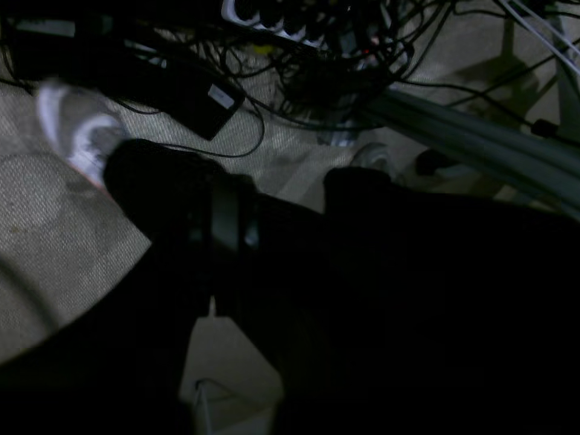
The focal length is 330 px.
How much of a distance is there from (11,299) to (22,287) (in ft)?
0.088

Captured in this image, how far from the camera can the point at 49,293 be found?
1.527 feet

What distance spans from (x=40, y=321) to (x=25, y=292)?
0.218ft

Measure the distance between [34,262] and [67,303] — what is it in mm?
95

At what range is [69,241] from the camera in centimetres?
43.9

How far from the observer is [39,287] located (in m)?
0.453

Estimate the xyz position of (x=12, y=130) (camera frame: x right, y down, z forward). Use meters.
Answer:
(-0.314, -0.099, 0.340)

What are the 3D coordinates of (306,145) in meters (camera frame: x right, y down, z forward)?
(0.024, -0.119, 0.554)

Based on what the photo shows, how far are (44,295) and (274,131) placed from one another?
0.433m

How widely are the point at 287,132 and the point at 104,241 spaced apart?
325 millimetres

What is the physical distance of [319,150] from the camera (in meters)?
0.573

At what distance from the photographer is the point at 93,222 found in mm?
440

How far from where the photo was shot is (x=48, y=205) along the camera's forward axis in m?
0.400

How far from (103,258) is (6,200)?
0.150m

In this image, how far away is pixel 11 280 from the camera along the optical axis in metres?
0.427

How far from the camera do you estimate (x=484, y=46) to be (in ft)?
2.115

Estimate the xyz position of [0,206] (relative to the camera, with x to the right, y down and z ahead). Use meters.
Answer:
(-0.361, -0.014, 0.372)

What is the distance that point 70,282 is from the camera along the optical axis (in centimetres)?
47.2
